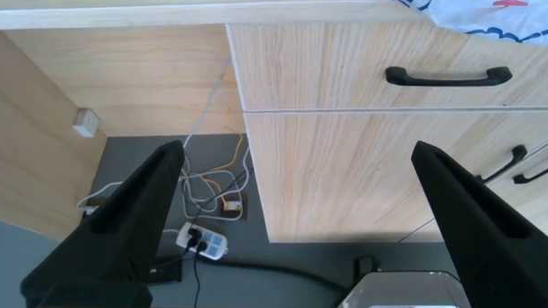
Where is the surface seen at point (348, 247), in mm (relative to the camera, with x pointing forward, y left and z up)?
(1008, -253, -321)

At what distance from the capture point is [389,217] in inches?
29.73

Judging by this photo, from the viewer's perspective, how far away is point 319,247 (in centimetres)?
101.2

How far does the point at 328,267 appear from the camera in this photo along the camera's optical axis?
0.98 metres

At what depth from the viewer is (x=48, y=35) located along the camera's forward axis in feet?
2.72

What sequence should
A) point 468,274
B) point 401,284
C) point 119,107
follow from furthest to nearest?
point 119,107 > point 401,284 > point 468,274

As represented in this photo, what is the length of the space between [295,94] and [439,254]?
928mm

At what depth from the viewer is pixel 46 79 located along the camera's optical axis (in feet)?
3.08

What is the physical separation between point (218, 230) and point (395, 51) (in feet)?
2.91

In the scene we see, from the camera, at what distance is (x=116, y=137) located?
1201 millimetres

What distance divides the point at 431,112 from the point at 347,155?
141mm

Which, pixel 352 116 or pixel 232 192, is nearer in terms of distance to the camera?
pixel 352 116

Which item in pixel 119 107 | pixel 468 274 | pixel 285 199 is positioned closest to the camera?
pixel 468 274

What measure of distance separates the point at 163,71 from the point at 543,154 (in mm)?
920

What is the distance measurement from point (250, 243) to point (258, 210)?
11.9cm

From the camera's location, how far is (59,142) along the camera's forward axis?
0.98 m

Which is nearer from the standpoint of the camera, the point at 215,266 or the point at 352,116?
the point at 352,116

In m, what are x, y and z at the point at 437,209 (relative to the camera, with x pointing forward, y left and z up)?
(0.112, -0.062, -0.021)

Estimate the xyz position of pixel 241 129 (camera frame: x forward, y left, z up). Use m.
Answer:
(1.169, 0.125, 0.093)

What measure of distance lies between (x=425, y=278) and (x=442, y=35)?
2.470 feet

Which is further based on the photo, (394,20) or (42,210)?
(42,210)

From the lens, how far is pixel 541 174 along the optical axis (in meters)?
0.51

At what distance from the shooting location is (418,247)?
1002 mm
